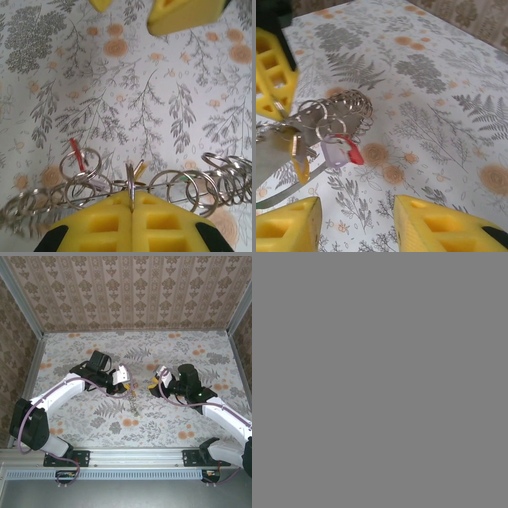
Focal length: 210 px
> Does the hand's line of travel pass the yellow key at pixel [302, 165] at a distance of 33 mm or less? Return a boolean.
false
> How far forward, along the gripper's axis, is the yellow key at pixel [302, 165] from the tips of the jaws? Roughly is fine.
about 67 mm
